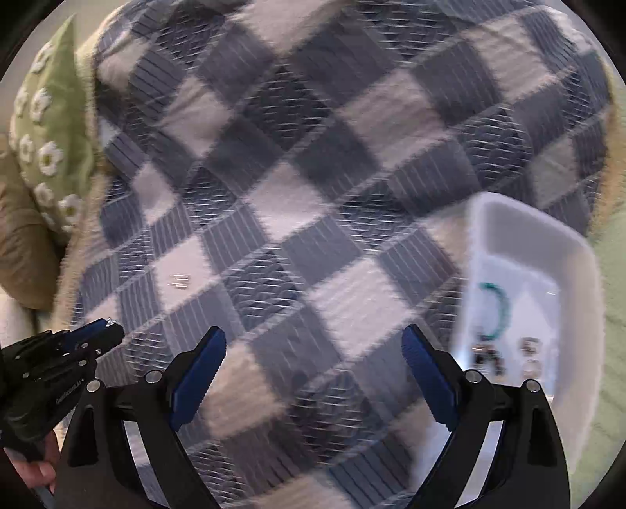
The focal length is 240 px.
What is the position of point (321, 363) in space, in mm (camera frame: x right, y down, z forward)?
(8, 89, 194)

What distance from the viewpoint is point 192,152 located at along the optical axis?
23.5 centimetres

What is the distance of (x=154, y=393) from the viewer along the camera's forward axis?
5.7cm

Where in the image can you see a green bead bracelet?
(502,309)

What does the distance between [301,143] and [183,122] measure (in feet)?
0.45

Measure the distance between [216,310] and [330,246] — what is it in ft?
0.43

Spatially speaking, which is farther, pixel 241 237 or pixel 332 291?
pixel 241 237

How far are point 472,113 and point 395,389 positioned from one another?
0.831 ft

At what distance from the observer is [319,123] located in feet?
0.64

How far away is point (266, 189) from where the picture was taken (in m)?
0.26

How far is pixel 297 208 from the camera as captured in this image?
262 mm

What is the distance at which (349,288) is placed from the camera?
0.22m

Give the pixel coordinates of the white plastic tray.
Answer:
(519, 250)

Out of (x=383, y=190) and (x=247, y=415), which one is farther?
(x=383, y=190)

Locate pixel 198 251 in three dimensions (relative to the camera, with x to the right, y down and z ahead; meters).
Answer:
(-0.128, -0.010, 0.250)

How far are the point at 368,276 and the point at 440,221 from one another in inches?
4.28

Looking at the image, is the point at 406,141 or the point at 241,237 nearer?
the point at 406,141

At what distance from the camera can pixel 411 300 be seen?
214 mm

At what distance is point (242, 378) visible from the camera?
0.622ft
